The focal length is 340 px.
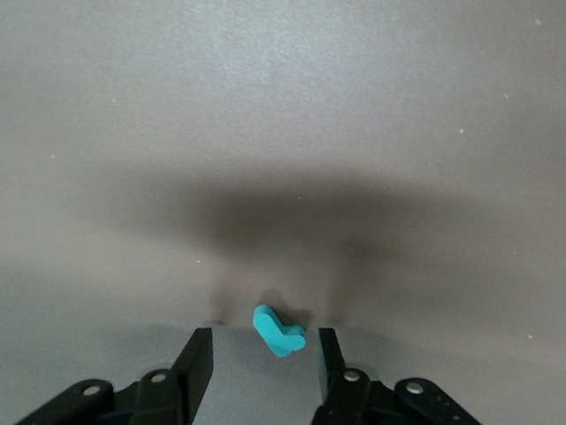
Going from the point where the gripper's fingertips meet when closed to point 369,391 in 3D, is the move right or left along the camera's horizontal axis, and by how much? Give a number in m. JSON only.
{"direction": "right", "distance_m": 0.037}

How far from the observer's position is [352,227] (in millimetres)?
146

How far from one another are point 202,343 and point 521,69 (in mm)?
167

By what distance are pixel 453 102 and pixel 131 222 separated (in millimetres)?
141

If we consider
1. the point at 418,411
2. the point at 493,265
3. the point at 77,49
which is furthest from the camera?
the point at 493,265

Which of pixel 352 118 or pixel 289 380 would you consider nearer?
pixel 352 118

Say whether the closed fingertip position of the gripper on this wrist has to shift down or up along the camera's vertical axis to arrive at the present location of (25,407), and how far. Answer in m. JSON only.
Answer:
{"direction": "down", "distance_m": 0.035}

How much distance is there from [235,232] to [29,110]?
9.4cm

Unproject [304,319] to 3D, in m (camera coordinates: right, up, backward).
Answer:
(0.009, -0.048, -0.159)

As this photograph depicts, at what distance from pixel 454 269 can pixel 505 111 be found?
69 mm

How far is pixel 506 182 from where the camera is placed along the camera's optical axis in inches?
5.57

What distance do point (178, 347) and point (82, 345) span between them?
46 mm

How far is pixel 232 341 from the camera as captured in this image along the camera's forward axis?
16.3 cm

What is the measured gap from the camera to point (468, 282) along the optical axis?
0.504 feet

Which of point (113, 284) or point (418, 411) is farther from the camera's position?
point (113, 284)

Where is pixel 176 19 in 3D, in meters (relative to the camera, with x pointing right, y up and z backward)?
(-0.040, 0.072, -0.125)

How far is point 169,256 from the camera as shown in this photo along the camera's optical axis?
0.494ft

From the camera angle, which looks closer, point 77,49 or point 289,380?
point 77,49

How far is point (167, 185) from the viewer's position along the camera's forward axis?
14.2 cm

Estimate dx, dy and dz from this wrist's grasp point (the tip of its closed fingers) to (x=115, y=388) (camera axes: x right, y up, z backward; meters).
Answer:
(-0.074, -0.023, -0.005)

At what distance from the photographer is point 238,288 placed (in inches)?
6.10

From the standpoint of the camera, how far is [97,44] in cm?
12.8

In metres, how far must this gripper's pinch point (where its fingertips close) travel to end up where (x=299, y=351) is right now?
0.017

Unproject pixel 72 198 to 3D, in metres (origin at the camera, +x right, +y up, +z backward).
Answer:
(-0.090, 0.007, -0.144)

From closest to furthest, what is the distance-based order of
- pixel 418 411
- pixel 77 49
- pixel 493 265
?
1. pixel 418 411
2. pixel 77 49
3. pixel 493 265

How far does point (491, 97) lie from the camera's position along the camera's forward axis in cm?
13.3
